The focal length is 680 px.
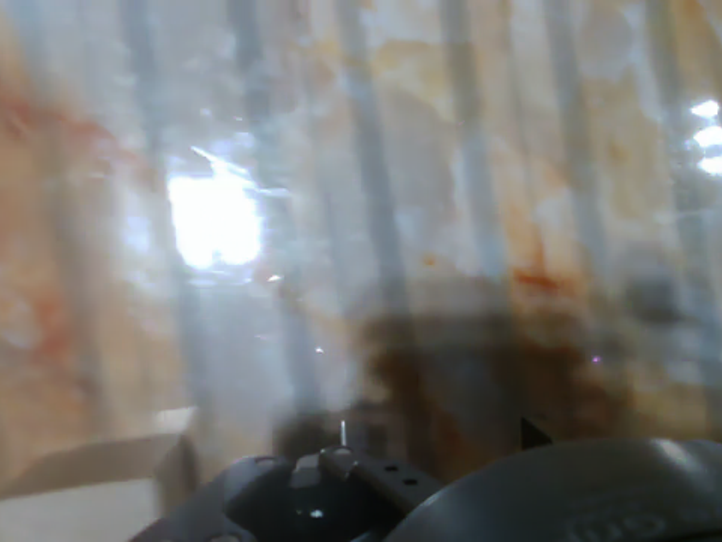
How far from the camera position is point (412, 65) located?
29.7cm

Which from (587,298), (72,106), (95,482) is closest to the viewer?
(95,482)

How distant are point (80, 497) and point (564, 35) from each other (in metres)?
0.268

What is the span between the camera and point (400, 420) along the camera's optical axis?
0.299m

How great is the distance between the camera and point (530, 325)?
304 mm

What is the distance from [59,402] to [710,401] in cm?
28.5

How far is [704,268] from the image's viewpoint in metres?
0.312

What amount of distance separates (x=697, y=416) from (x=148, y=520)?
0.784 feet

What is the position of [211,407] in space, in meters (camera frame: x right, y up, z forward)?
(-0.064, -0.059, 0.290)

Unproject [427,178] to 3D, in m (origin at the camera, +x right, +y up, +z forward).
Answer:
(0.029, 0.040, 0.298)

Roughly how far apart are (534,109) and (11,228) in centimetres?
23.0

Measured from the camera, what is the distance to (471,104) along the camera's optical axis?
0.300 m

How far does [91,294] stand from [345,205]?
115 millimetres

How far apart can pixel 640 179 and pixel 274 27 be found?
6.82 inches

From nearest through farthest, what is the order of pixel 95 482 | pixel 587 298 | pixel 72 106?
1. pixel 95 482
2. pixel 72 106
3. pixel 587 298

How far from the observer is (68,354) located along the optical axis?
0.283m

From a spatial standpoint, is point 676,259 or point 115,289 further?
point 676,259

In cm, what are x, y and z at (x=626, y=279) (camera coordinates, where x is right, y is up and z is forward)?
(11.8, -0.4, 30.9)

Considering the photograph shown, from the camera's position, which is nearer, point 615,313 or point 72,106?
point 72,106

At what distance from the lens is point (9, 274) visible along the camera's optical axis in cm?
28.0

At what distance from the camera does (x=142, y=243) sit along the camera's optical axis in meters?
0.286

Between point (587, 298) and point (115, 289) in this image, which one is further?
point (587, 298)

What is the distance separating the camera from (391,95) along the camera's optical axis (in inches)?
11.66
